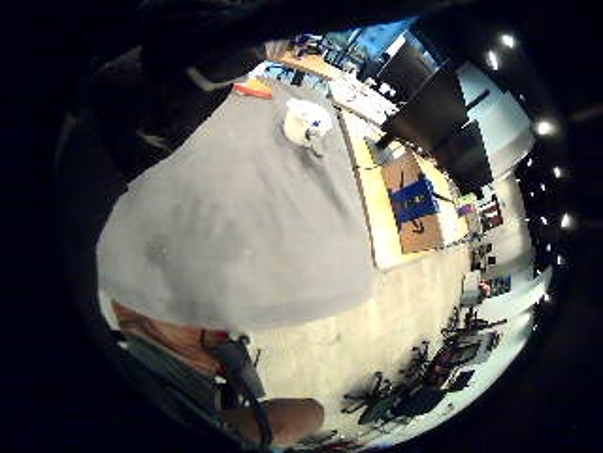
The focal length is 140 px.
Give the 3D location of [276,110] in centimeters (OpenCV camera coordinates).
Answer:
(-9.0, -30.4, 40.4)

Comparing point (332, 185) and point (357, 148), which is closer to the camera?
point (332, 185)

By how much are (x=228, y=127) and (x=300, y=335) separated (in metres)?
1.290

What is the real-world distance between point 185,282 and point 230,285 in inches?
3.18

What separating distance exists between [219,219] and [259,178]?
12.0 cm

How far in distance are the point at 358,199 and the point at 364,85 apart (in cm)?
116.2

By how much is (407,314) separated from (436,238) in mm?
1778

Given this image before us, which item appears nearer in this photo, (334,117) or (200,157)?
(200,157)

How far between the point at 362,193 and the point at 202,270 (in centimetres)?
49.8

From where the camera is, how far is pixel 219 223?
242 mm

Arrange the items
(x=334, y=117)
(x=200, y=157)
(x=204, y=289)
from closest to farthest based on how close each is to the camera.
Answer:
1. (x=204, y=289)
2. (x=200, y=157)
3. (x=334, y=117)

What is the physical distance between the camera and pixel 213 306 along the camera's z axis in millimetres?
188

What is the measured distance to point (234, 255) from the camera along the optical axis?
23.6cm

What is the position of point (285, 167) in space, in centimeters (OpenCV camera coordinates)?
(-4.6, -9.5, 34.3)

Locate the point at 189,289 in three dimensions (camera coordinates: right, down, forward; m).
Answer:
(-0.193, 0.140, 0.179)

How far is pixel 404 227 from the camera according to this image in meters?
0.474

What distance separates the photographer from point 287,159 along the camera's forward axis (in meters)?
0.353

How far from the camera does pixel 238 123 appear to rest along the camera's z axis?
12.98 inches

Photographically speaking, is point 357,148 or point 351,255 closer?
point 351,255

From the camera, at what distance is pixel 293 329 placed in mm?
858

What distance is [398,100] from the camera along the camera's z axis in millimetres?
1675

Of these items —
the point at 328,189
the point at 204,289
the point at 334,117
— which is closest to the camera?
the point at 204,289

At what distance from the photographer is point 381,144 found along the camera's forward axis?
0.627 metres
